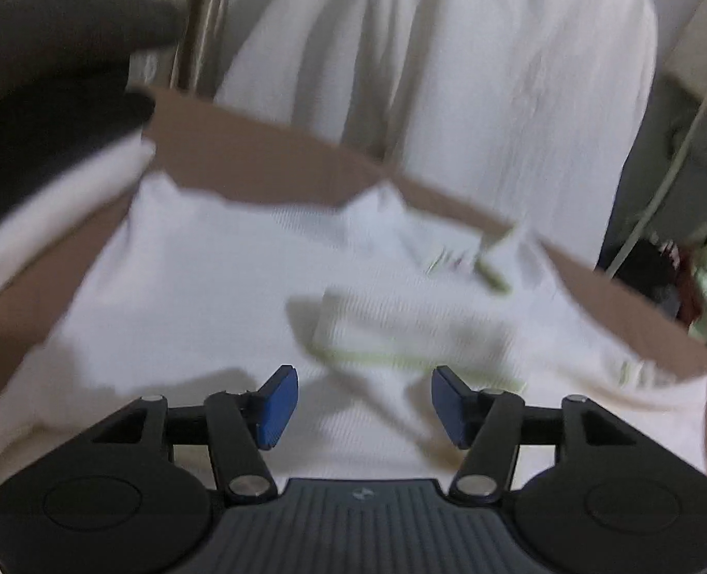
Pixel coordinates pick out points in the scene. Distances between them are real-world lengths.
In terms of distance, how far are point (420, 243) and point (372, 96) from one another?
46.4 cm

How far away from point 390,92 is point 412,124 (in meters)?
0.08

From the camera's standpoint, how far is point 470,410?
109 mm

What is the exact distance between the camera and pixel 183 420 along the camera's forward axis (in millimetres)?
91

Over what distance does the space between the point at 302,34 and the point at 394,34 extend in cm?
20.2

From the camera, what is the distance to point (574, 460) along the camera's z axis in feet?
0.20

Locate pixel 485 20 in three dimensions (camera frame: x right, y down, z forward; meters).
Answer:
(0.211, -0.440, 0.494)

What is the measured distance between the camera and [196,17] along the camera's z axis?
0.75m

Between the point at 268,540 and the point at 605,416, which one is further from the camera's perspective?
the point at 605,416

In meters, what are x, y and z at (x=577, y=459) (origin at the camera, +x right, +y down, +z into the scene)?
(0.045, 0.034, 0.062)

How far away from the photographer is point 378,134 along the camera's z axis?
2.184 feet

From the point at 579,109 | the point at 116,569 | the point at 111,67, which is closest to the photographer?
the point at 116,569

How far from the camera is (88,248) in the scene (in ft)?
0.70

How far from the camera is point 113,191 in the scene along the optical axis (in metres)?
0.26

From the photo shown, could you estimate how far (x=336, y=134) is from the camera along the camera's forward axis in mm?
702

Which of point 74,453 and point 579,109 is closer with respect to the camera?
point 74,453

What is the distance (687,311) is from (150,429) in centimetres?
103.2

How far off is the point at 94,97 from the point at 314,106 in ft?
1.78

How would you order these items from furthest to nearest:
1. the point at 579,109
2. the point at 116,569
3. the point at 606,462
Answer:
the point at 579,109 > the point at 606,462 > the point at 116,569

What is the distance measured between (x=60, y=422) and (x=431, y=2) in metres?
0.73

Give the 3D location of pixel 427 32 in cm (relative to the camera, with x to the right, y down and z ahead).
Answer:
(12.3, -43.7, 54.7)

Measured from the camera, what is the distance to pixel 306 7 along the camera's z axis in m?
0.63

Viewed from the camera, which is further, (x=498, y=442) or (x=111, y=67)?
(x=111, y=67)
